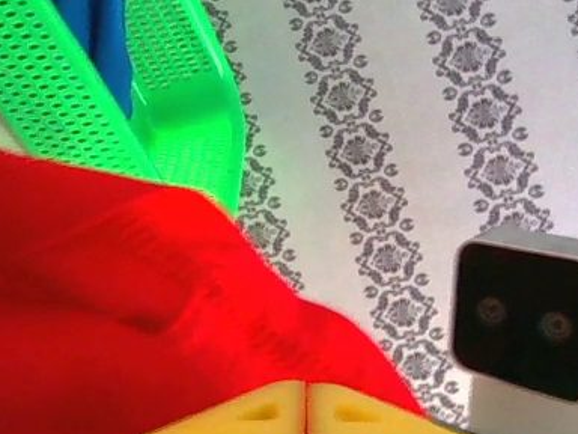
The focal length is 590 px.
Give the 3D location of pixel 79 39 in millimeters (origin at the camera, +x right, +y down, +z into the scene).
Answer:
(-145, -122, 406)

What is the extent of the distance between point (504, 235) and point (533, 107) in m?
0.46

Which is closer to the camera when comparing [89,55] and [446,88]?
[89,55]

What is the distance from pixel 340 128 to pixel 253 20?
6.03 inches

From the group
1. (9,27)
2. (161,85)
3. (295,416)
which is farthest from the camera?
(161,85)

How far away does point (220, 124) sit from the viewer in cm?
61.0

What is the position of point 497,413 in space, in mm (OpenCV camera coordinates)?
(63, 59, 178)

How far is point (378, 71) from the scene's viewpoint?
0.61 metres

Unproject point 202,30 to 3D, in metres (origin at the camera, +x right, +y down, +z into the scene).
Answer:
(-0.086, -0.185, 0.586)

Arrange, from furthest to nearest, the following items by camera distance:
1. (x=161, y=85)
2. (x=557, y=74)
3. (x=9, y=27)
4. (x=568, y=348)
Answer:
(x=161, y=85) → (x=557, y=74) → (x=9, y=27) → (x=568, y=348)

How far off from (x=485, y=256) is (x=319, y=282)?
487mm

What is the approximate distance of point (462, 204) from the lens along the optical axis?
0.61 metres

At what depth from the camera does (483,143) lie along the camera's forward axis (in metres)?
0.59

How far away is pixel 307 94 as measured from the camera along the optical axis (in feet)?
2.08

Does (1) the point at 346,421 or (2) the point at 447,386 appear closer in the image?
(1) the point at 346,421

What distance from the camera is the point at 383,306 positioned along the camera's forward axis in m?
0.64

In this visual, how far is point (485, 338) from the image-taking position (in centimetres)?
17.2

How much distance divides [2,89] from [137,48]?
227mm

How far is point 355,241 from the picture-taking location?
63.7cm

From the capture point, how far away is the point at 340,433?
0.07 metres

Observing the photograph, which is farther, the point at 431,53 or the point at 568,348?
the point at 431,53

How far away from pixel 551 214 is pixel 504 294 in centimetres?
46.7

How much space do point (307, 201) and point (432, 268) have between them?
0.15m
